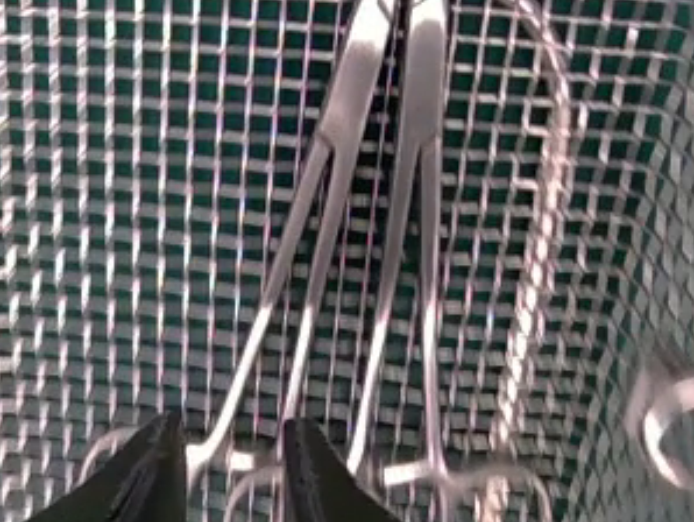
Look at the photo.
I want to know how far point (x=429, y=332) is from the camera. (in centimetres) Roughly is fine.
around 18 centimetres

Okay, point (x=52, y=31) versus point (x=36, y=450): which one's closer to the camera?
point (x=52, y=31)

How far does point (x=690, y=273) sit from point (x=429, y=332) (centimetres)? Roughly is fine.
around 5 centimetres

What's the z-distance of point (x=690, y=273) from the camera (centimetres)? Roughly is fine.
around 15 centimetres

How far away does point (x=508, y=29) sit from the point where this was shot (centimetres)? Roughly is fine.
around 16 centimetres

Along the viewing direction, how far away is point (x=26, y=52) (centimetres)? Roughly is fine.
around 16 centimetres

depth from camera for point (x=47, y=85)
(in centimetres) Roughly is fine.
around 17 centimetres

